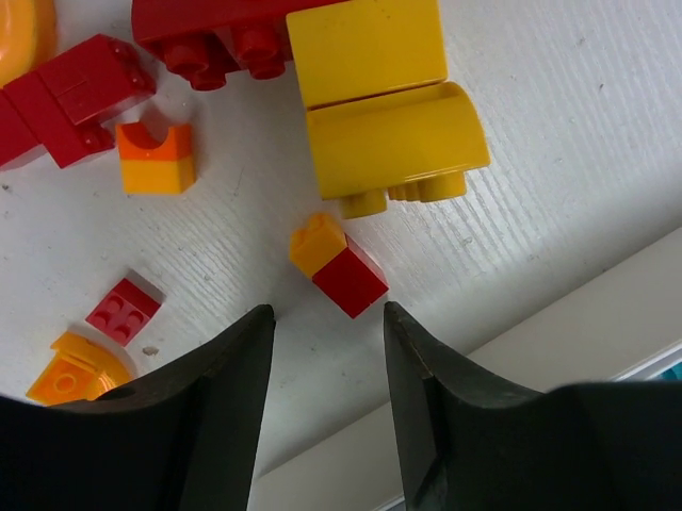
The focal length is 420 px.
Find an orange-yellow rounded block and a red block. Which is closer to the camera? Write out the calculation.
Orange-yellow rounded block: at (27, 20), depth: about 11.0 cm
Red block: at (126, 309), depth: about 13.9 cm
Compare the depths: 11.0 < 13.9
Answer: orange-yellow rounded block
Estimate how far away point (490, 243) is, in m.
0.15
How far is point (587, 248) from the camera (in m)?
0.15
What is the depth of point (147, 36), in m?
0.09
